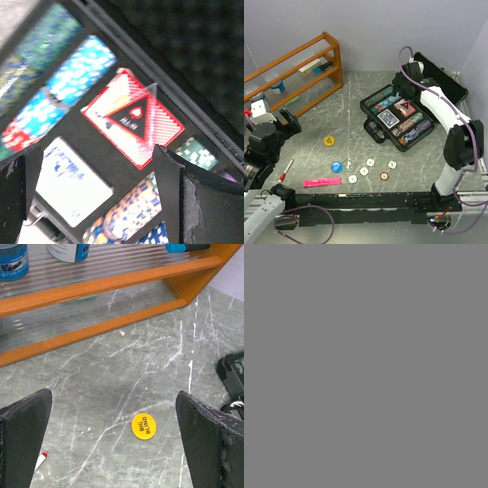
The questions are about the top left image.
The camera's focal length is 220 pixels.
The fingertips would draw level with the red card deck located at (133, 118) after a forward move of 6.7 centimeters.
The side-to-side move that centers the gripper on the red card deck located at (133, 118) is 3.4 centimeters to the right.
